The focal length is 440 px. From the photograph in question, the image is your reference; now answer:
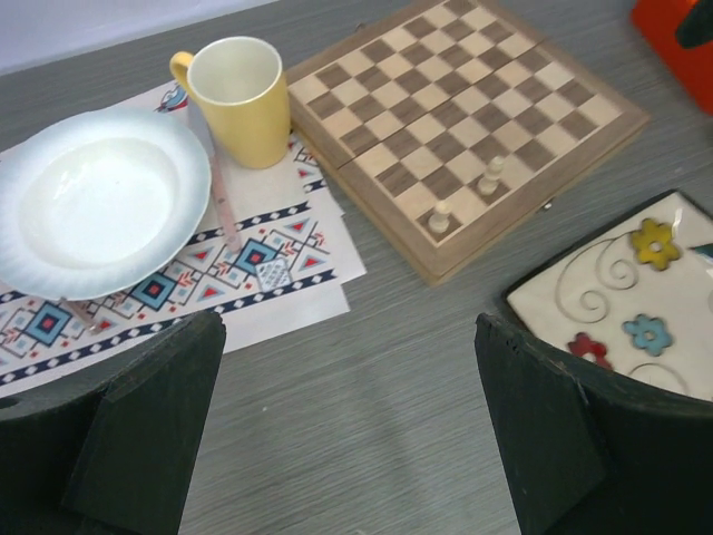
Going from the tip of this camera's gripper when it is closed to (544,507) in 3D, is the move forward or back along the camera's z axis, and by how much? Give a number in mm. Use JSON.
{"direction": "back", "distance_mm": 52}

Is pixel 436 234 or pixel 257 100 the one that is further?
pixel 436 234

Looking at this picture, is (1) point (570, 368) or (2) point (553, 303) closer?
(1) point (570, 368)

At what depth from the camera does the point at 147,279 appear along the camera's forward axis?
40.0 centimetres

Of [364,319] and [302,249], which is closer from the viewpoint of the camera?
[364,319]

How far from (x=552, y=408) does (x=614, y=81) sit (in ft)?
1.719

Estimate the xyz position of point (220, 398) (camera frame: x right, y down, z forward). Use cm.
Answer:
(-11.3, 10.5, 35.7)

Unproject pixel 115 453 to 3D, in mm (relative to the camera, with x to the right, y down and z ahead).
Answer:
(-46, 35, 83)

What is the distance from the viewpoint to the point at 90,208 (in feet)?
1.368

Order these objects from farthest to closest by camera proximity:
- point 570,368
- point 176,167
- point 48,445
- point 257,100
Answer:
point 176,167, point 257,100, point 570,368, point 48,445

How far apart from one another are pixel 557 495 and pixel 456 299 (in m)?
0.300

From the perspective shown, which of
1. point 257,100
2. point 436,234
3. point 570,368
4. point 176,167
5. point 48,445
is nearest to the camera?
point 48,445

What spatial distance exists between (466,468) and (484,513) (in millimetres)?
32

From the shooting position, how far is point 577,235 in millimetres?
410

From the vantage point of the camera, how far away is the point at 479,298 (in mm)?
387

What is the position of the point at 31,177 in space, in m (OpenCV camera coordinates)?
(-0.310, -0.088, 0.412)

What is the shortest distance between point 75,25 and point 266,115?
0.347 metres

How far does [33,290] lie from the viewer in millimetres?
352

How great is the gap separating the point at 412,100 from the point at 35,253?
381 millimetres

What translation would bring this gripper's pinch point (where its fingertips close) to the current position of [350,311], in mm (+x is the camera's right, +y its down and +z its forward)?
(-3, 18, 236)

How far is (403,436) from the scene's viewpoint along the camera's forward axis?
1.122 feet

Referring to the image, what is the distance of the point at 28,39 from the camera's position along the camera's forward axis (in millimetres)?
525

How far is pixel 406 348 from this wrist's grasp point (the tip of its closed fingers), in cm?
23.1

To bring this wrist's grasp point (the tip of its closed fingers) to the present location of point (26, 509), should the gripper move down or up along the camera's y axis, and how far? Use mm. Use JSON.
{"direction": "down", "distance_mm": 17}

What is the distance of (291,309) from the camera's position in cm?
38.6

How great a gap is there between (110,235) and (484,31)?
45.0cm

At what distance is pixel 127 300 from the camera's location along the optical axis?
39.1 cm
